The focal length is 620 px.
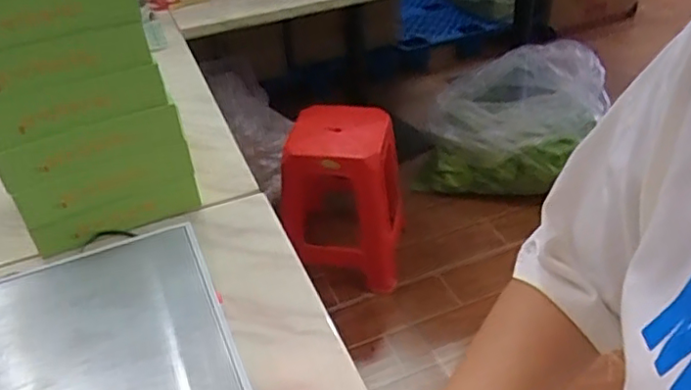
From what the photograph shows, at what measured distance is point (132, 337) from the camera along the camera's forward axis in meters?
0.66

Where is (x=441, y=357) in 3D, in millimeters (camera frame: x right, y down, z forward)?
(256, 431, 1637)

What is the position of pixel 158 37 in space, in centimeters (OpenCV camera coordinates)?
(-48.0, -40.3, 157.7)

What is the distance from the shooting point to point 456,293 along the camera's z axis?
5.992ft

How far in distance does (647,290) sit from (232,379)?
427 millimetres

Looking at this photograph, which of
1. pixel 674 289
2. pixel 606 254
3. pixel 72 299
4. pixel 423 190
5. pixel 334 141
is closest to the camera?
pixel 674 289

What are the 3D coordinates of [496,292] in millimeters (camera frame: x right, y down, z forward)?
(453, 292, 1843)

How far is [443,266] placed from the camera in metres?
1.90

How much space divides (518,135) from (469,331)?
643mm

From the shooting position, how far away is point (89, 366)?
62.9 centimetres

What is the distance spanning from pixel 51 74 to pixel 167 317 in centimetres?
37.8

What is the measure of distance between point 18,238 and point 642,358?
3.151 feet

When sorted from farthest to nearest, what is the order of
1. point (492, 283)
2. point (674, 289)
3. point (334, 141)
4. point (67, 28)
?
point (492, 283)
point (334, 141)
point (67, 28)
point (674, 289)

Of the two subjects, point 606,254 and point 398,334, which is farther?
point 398,334

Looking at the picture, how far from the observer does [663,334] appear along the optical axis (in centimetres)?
27.6

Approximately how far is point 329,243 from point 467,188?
0.66m

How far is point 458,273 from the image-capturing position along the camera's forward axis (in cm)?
188.6

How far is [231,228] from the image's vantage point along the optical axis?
1.02 meters

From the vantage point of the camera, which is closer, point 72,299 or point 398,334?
point 72,299

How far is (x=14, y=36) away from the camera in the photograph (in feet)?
2.50

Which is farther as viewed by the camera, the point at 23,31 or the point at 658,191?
the point at 23,31

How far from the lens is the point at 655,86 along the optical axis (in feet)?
1.02

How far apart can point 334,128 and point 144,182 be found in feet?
2.58
